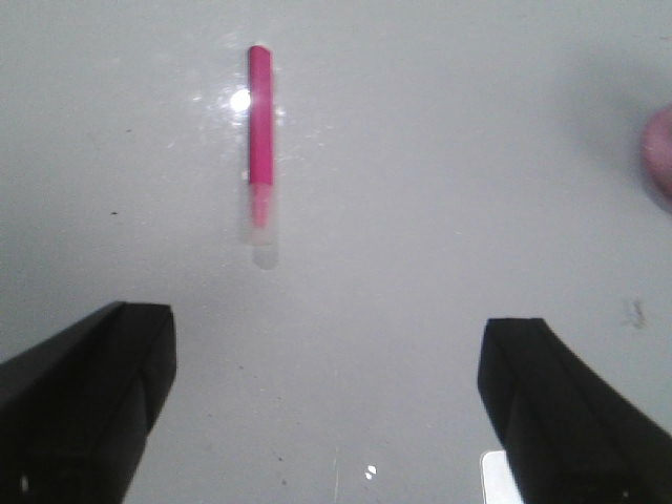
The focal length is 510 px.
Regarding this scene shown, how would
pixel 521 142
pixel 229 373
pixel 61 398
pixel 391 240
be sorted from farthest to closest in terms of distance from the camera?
pixel 521 142
pixel 391 240
pixel 229 373
pixel 61 398

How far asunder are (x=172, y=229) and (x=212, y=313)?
0.057 m

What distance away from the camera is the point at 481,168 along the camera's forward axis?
332 millimetres

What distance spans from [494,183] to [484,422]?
0.144 metres

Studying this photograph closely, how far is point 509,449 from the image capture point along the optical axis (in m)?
0.092

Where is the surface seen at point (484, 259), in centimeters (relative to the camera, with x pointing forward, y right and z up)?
(31.6, 9.0, -1.9)

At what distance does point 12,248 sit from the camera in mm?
307

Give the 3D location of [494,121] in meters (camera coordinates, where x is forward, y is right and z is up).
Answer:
(0.341, 0.103, 0.071)

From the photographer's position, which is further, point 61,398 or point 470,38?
point 470,38

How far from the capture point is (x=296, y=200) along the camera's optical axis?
0.321m

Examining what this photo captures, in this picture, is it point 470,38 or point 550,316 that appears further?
point 470,38

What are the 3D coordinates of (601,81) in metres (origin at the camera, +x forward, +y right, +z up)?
(0.352, 0.179, 0.100)

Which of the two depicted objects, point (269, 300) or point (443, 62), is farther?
point (443, 62)

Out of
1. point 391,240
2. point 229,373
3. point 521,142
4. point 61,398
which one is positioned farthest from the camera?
point 521,142

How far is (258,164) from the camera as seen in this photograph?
31.2 cm

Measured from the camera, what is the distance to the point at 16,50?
0.342m

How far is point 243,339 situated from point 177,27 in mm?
214

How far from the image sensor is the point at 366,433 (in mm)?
288

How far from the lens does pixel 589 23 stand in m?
0.364

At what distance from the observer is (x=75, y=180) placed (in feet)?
1.049

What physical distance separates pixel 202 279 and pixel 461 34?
239 mm

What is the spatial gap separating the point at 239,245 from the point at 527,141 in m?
0.197
